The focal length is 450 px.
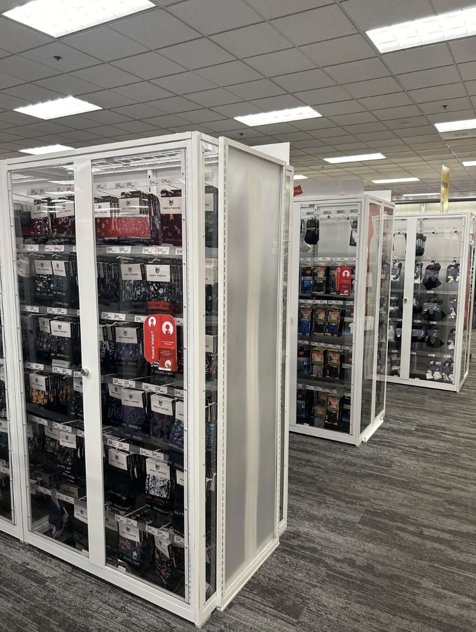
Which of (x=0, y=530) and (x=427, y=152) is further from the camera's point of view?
(x=427, y=152)

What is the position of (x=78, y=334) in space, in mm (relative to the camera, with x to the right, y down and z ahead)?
(-875, 104, 2471)

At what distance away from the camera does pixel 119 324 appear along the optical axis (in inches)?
93.2

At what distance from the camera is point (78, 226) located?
7.39ft

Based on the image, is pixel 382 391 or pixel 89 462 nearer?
pixel 89 462

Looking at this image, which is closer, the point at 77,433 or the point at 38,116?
the point at 77,433

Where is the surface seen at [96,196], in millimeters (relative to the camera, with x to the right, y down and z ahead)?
(-705, -592, 2234)

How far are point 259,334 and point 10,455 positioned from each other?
170 centimetres

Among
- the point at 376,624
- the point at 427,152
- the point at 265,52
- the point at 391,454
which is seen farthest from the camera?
the point at 427,152

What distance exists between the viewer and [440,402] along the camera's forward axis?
575cm

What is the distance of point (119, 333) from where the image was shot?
7.73 ft

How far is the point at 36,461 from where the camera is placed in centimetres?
271

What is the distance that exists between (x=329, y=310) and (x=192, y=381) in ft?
8.83

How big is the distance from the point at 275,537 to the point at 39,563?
4.45ft

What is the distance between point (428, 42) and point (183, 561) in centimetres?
523

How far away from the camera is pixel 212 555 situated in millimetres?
2162

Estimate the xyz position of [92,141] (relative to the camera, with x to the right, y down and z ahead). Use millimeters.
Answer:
(-2923, -3514, 9039)

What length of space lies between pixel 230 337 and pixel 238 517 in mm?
956

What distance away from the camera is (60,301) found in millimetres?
2506

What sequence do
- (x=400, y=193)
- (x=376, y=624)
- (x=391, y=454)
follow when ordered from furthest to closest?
(x=400, y=193) → (x=391, y=454) → (x=376, y=624)

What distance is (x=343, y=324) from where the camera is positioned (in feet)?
14.3

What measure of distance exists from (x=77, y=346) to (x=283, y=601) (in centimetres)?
171

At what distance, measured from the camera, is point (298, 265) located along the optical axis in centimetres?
449
